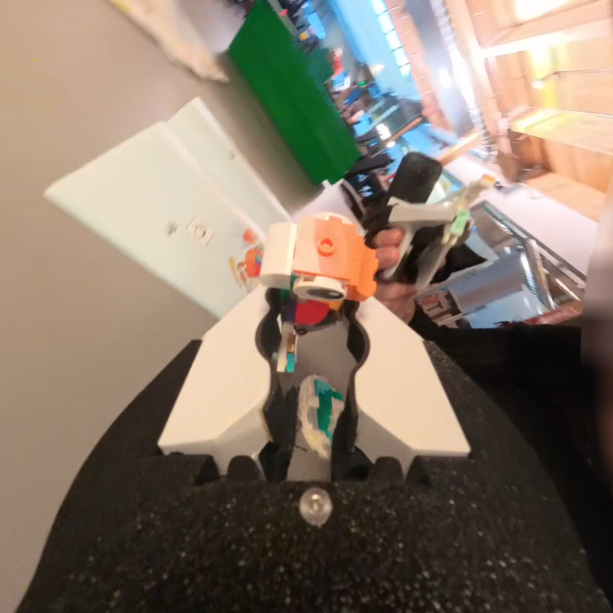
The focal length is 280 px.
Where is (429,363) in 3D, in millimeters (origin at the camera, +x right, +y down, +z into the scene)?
(38, 18, 84)

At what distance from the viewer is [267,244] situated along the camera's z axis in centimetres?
9.9

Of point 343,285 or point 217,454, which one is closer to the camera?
point 217,454

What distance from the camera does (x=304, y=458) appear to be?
0.186 meters

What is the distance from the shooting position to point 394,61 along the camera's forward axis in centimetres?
495.9

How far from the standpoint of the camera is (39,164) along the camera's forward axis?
133 millimetres

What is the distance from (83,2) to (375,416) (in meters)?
0.348

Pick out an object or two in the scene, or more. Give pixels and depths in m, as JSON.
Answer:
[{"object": "counter", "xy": [50, 302], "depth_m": 0.111}, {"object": "model", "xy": [318, 263], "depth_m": 0.093}, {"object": "booklet", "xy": [166, 208], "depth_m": 0.180}]

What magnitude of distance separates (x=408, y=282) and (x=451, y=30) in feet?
20.400

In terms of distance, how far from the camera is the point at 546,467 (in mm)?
279

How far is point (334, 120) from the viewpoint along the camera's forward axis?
500mm

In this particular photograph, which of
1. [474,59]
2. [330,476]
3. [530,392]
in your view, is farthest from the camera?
[474,59]

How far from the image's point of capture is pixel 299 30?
4708 millimetres

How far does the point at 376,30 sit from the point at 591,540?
669.5 centimetres

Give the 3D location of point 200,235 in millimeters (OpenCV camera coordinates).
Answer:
(-72, -48, 195)

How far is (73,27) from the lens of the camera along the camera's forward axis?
19.8 centimetres

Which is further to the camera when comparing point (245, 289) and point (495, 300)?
point (495, 300)

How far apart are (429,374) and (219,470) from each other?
0.061 meters
